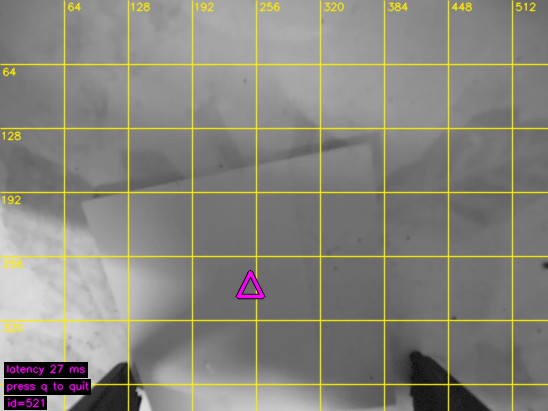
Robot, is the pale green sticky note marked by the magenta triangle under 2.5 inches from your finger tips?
Yep
